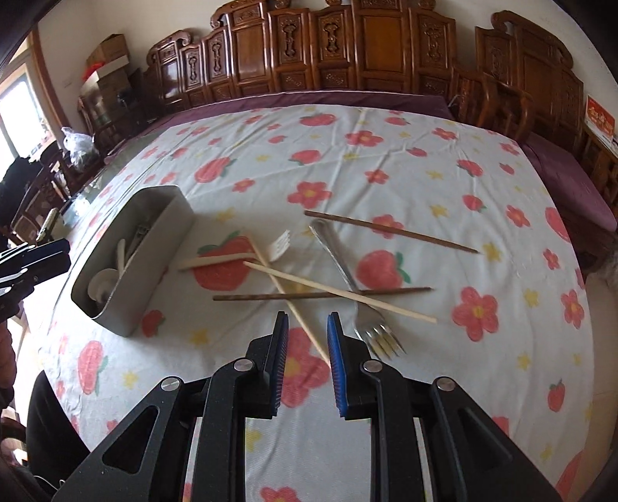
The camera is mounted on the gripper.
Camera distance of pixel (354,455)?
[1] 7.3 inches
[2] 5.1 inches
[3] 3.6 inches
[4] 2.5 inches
2
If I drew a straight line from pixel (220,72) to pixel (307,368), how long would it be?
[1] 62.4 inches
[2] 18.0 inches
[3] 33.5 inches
1
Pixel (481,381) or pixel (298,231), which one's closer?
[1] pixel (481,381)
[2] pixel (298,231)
1
